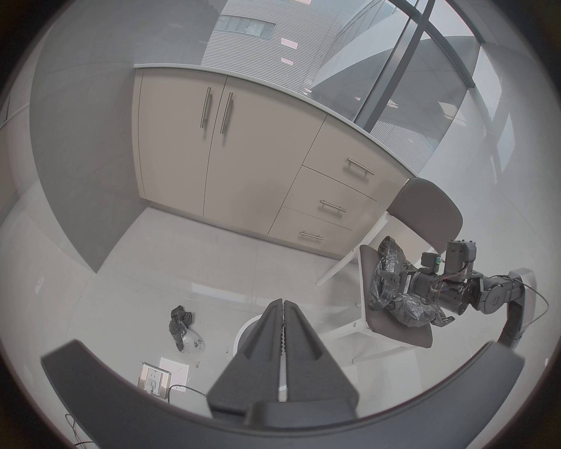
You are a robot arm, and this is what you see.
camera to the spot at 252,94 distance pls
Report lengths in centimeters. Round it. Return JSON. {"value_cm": 41}
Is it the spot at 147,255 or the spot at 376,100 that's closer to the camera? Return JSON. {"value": "spot at 147,255"}
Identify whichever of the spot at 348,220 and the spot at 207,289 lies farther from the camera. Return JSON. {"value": "spot at 348,220"}
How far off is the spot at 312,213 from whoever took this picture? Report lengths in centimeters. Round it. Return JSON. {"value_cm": 76}
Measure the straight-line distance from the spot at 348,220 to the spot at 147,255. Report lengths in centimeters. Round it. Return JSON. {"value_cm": 107}
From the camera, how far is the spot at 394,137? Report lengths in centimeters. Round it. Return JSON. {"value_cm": 87}
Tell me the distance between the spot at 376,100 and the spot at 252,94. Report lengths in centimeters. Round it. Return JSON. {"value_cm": 85}
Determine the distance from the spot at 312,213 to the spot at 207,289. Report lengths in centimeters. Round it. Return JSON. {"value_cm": 63}
